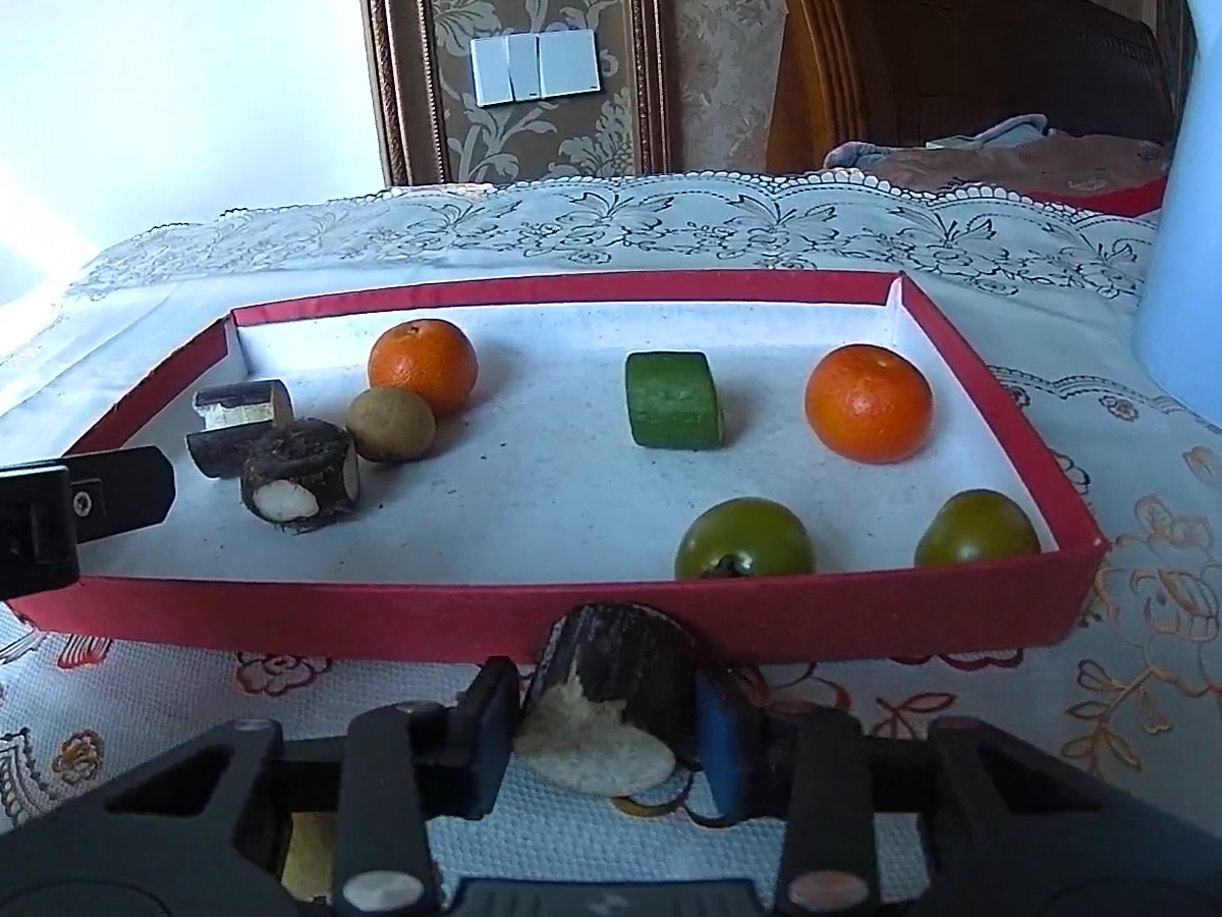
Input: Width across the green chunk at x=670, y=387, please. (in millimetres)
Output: My estimate is 29 mm.
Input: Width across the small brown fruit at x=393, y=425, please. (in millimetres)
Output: My estimate is 32 mm.
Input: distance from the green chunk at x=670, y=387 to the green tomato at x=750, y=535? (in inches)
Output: ~3.2 in
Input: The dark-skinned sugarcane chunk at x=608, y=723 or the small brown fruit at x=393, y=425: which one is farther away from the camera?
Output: That would be the small brown fruit.
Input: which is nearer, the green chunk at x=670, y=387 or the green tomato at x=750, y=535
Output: Closer: the green tomato
